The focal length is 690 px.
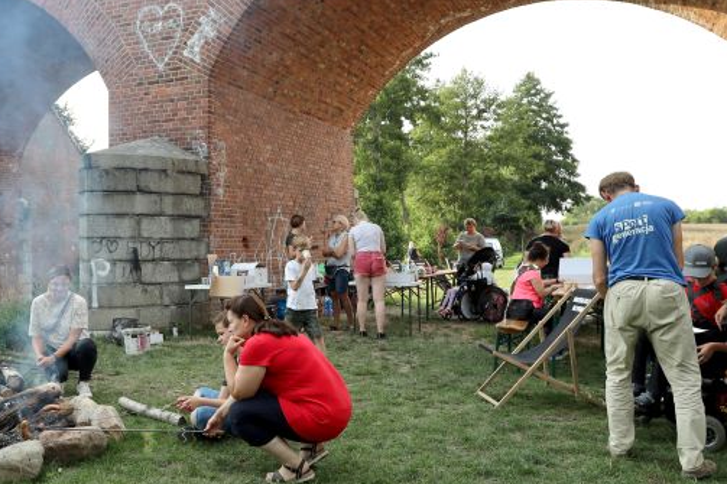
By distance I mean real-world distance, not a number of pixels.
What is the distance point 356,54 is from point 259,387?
954cm

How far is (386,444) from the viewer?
15.8ft

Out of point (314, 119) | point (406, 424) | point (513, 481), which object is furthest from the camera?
point (314, 119)

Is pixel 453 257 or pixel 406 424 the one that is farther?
pixel 453 257

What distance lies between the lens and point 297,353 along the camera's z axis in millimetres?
3991

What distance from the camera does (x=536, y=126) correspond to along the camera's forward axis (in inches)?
1776

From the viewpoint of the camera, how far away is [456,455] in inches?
182

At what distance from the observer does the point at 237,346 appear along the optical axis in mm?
4436

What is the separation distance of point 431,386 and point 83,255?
5435 mm

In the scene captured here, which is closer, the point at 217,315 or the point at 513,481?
the point at 513,481

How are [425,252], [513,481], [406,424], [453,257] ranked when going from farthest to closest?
1. [425,252]
2. [453,257]
3. [406,424]
4. [513,481]

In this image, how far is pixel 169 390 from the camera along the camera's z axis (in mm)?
6325

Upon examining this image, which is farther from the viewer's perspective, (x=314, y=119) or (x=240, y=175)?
(x=314, y=119)

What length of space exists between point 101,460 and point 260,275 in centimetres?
629

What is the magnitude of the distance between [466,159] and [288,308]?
33560 mm

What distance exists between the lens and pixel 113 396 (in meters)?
5.98

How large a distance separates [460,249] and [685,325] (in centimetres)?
775

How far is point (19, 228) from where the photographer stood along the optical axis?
56.3 feet

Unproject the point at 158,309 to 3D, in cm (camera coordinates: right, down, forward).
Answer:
(-299, 99, 967)

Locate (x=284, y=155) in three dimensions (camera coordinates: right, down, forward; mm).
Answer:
(-1465, -1543, 12263)

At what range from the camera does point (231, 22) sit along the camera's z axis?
392 inches

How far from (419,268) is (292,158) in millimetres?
3669

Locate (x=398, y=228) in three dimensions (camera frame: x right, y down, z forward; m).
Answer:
(1.57, -0.63, 35.20)
